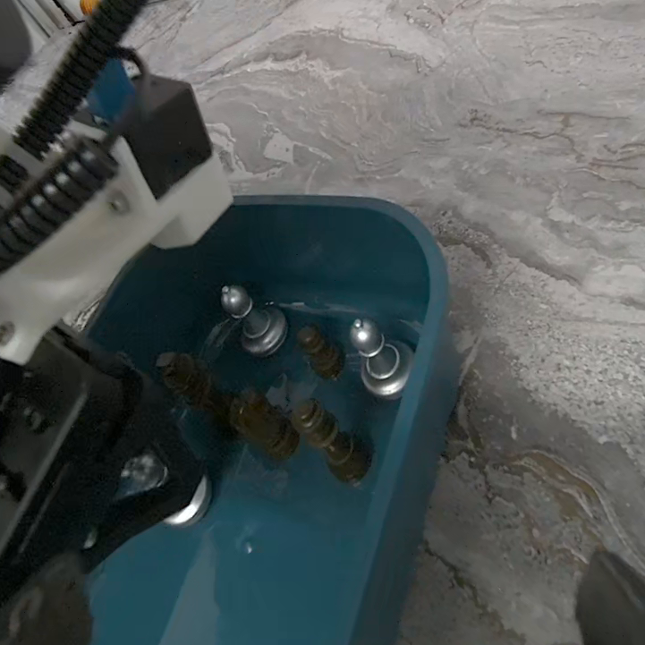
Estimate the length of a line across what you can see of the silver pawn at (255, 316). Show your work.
Physical size ≈ 3.5 cm
Edges: (241, 286), (273, 352)
Apparent size = √((273 - 241)² + (352 - 286)²) = 73 px
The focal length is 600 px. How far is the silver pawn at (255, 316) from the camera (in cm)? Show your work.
Distance from the camera = focal length · physical size / apparent size = 600 · 3.5 / 73 = 28.8 cm
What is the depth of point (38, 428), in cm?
15.3
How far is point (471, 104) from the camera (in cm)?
35.6
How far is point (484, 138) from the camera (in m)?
0.336
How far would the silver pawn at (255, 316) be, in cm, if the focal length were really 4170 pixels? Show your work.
Distance from the camera = focal length · physical size / apparent size = 4170 · 3.5 / 73 = 199.9 cm
